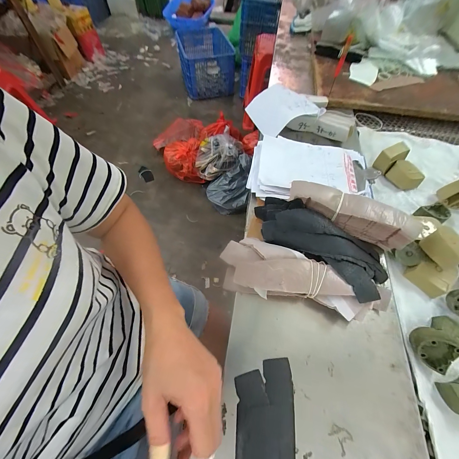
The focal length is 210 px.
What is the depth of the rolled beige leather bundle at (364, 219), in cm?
32.9
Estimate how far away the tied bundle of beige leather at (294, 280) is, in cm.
30.4
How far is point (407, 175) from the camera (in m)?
0.419
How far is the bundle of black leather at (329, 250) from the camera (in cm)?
32.7
